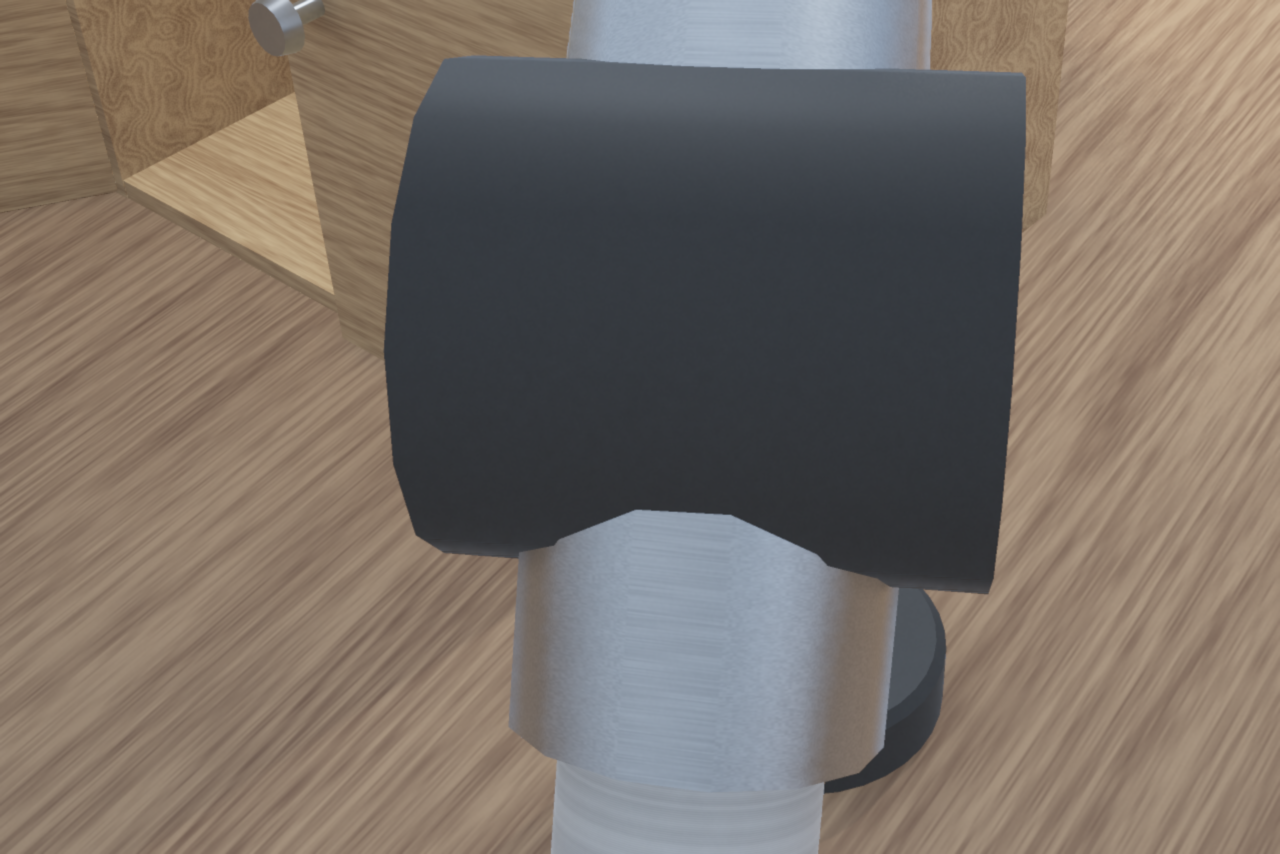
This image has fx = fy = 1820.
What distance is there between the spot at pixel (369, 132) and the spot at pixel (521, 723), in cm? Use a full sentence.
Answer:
As the crow flies, the spot at pixel (369, 132) to the spot at pixel (521, 723) is 54.8 cm.
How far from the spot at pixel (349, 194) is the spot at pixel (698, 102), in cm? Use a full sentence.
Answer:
The estimated distance from the spot at pixel (349, 194) to the spot at pixel (698, 102) is 59.2 cm.
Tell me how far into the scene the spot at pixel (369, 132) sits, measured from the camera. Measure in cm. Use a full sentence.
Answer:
From the viewpoint of this photo, the spot at pixel (369, 132) is 80.8 cm away.
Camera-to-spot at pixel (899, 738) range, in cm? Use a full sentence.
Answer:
Looking through the camera, the spot at pixel (899, 738) is about 67.7 cm away.
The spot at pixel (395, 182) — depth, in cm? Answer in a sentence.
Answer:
The distance between the camera and the spot at pixel (395, 182) comes out to 81.4 cm.
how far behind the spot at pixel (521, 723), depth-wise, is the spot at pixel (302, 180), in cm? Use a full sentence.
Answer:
Relative to the camera, the spot at pixel (302, 180) is deeper than the spot at pixel (521, 723) by 72.6 cm.
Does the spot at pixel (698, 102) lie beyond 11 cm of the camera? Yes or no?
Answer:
yes
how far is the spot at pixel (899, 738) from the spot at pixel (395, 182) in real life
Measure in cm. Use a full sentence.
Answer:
The distance of the spot at pixel (395, 182) from the spot at pixel (899, 738) is about 33.5 cm.
